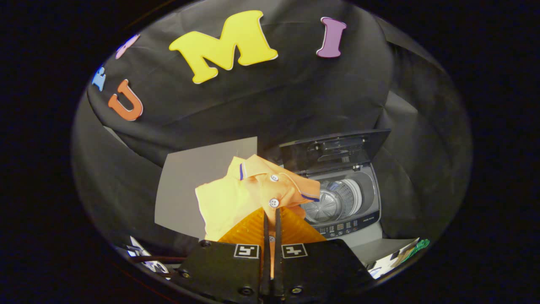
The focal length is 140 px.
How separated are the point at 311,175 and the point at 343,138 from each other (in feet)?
0.48

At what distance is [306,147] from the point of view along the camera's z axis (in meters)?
0.22

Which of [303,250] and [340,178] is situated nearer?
[303,250]

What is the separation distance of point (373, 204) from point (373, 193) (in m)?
0.03

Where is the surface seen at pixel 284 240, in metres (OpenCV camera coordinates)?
(0.008, 0.071, 0.079)

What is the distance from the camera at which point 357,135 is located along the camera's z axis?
19.9cm

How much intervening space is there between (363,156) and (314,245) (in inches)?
10.80

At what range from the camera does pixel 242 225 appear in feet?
0.33

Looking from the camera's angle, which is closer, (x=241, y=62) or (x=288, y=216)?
(x=288, y=216)

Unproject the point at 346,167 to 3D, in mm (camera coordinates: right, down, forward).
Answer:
(181, 39, 303)

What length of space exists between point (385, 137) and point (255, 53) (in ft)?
1.13

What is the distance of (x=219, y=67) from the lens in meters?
0.24

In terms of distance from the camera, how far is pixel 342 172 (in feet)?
1.01

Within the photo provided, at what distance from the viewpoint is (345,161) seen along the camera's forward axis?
0.28 m

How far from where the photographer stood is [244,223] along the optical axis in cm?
10.3

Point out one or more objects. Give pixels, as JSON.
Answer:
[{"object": "grey tabletop", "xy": [190, 181]}, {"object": "grey top-load washing machine", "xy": [363, 203]}, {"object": "orange polo shirt", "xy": [249, 191]}, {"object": "silver drum", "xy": [333, 203]}]

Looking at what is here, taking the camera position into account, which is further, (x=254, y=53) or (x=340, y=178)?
(x=340, y=178)

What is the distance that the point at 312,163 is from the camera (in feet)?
0.87
